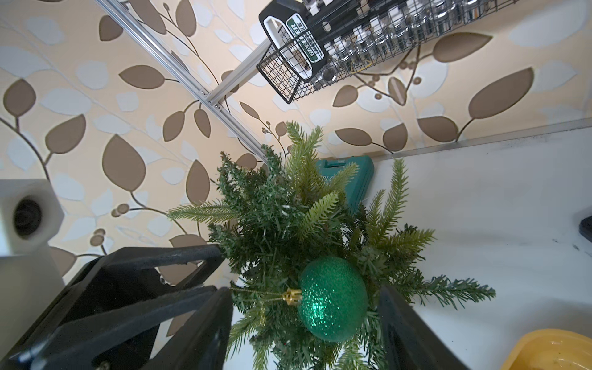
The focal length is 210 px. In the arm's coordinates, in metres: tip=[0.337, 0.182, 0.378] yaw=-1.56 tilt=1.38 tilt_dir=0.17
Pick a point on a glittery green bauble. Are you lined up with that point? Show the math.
Glittery green bauble: pixel (334, 306)
Spot straight below the gripper: below the image
Gap right in the image ≈ -0.017 m
Gap up in the image ≈ 0.017 m
Image right, in the arm's axes = (cos(yaw), sin(yaw)) = (cos(-1.56), sin(-1.56)) = (0.011, -1.000)
Image up, in the arm's axes = (-sin(yaw), cos(yaw)) = (1.000, 0.011)
Move = gap right * image right + gap up * image up = -0.017 * (0.011, -1.000) + 0.017 * (1.000, 0.011) = (0.017, 0.017) m
Goal = tip + move = (0.337, 0.182) + (0.017, 0.017) = (0.354, 0.199) m
Distance to move = sqrt(0.017^2 + 0.017^2) = 0.024 m
Lined up (within 0.02 m)? 0.024 >= 0.02, so no
